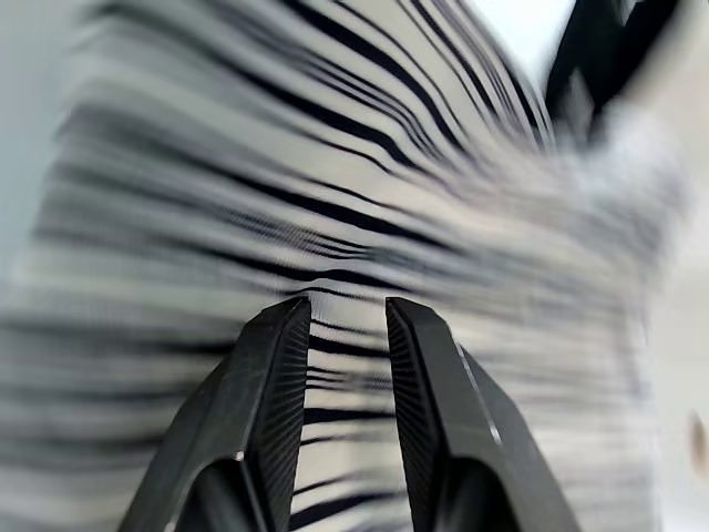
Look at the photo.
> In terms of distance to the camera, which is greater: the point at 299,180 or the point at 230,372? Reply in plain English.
Probably the point at 299,180.
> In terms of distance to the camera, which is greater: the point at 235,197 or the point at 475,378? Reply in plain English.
Probably the point at 235,197.
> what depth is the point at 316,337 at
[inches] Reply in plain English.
Maybe 4.0 inches.
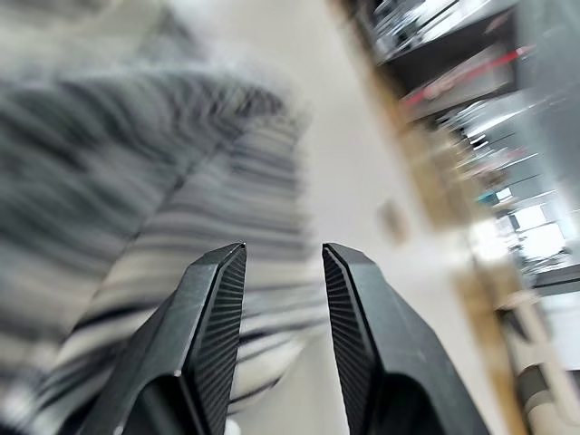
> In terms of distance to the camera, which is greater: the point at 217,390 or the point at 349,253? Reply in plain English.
Probably the point at 349,253.
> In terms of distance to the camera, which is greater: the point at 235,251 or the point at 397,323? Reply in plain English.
Probably the point at 235,251.
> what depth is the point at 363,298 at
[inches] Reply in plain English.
Maybe 2.6 inches.
